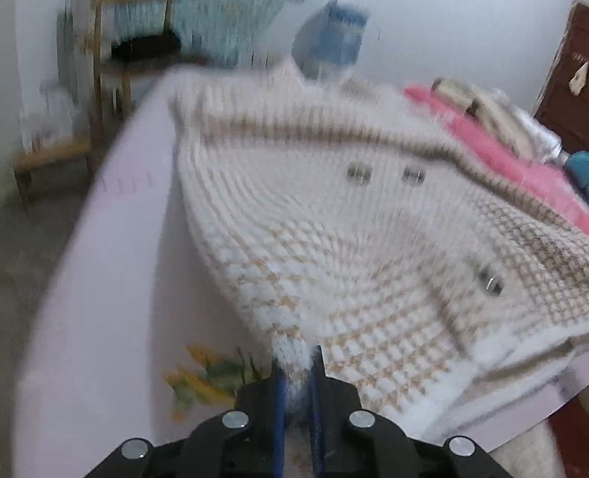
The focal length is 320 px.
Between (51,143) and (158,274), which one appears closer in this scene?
(158,274)

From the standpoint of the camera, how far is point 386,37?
165.4 cm

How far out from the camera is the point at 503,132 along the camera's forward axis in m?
0.596

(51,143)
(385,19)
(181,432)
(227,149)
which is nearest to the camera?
(181,432)

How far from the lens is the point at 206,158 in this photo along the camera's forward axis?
0.312 metres

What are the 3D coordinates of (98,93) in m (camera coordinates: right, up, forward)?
(-0.872, 0.692, 1.158)

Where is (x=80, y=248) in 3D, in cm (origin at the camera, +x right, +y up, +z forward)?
(-17.2, -0.2, 21.8)

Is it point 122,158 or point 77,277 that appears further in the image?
point 122,158

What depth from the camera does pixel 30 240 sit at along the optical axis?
79.0 cm

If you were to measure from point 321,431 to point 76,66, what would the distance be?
6.498 ft

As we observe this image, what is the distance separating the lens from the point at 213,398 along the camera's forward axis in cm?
15.2

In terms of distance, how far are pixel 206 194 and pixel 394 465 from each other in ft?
0.779

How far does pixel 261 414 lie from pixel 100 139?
1.652 meters

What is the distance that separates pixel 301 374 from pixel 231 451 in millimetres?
46

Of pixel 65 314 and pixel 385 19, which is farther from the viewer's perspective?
pixel 385 19

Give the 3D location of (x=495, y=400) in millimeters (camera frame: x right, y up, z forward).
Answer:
(133, -101, 160)

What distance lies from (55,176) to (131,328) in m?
1.122

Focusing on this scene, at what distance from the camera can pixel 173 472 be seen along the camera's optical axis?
0.058 meters

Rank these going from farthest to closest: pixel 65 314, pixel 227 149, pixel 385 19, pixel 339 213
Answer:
1. pixel 385 19
2. pixel 227 149
3. pixel 339 213
4. pixel 65 314

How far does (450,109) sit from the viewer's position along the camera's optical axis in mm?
657

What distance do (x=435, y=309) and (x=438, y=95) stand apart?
73.0 cm

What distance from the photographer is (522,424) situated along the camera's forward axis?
158 mm

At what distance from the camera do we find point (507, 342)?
167 mm
